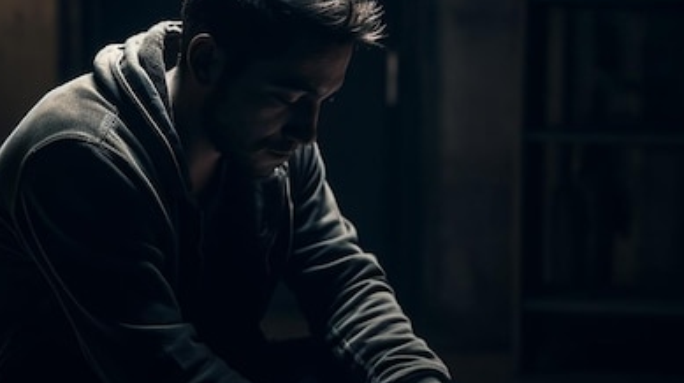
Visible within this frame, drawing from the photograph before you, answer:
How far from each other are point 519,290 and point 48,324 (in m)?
2.94

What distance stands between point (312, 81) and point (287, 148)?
13 cm

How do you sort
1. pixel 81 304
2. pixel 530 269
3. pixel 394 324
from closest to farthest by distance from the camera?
pixel 81 304
pixel 394 324
pixel 530 269

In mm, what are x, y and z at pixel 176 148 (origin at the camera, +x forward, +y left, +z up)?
(2396, 266, 69)

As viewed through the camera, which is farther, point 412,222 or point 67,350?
point 412,222

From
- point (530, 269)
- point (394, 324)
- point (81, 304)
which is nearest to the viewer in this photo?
point (81, 304)

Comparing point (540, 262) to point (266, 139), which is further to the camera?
point (540, 262)

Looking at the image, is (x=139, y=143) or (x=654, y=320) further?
(x=654, y=320)

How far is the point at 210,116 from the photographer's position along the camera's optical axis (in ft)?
7.93

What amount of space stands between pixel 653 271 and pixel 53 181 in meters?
3.58

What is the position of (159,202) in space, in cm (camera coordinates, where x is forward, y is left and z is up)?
(231, 28, -2)

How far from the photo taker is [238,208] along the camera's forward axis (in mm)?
2612

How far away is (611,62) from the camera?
538 centimetres

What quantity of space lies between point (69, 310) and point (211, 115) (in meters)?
0.39

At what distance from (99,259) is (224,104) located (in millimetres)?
338

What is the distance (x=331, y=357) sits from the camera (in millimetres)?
2736

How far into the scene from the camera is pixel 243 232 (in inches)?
103

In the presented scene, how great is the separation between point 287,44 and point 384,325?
627 mm

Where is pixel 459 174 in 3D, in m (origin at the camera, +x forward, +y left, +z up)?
(5.56, -0.44, 0.06)

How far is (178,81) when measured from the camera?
2478mm

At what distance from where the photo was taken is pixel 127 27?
607 centimetres

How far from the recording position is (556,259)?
5479 mm

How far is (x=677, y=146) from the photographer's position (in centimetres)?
506
